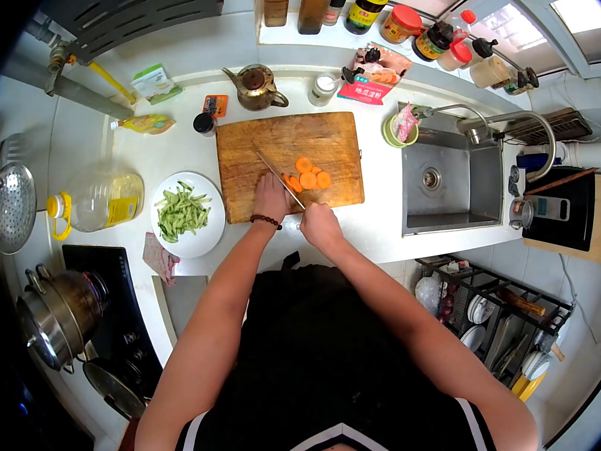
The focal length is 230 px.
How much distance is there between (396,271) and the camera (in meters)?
1.580

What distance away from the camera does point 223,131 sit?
56.8 centimetres

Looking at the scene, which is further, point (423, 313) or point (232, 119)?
point (232, 119)

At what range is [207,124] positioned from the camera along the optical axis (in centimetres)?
52.0

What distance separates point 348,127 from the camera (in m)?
0.603

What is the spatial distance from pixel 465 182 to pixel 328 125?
32.07 inches

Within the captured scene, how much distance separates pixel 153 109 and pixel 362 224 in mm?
748

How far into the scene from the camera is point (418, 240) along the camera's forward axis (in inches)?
28.07

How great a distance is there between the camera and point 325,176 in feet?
2.024

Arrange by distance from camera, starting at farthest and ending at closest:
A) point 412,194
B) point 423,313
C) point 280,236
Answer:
point 412,194
point 280,236
point 423,313

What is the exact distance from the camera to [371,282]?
380 mm

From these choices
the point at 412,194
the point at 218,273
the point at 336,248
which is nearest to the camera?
the point at 218,273

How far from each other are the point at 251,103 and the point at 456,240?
33.20 inches

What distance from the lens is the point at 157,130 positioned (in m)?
0.538

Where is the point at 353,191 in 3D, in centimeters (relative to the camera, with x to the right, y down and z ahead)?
(15.0, -9.7, 63.9)

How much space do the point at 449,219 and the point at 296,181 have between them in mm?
793

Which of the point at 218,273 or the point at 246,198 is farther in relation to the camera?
the point at 246,198

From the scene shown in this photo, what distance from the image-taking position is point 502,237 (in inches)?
29.81

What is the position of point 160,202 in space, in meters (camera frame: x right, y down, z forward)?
(-0.413, -0.064, 0.588)

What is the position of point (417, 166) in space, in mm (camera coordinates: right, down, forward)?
(506, -258, 890)

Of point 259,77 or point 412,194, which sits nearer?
point 259,77

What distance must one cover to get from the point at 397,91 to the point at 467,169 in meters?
0.636

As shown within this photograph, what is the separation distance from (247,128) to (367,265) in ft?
1.518
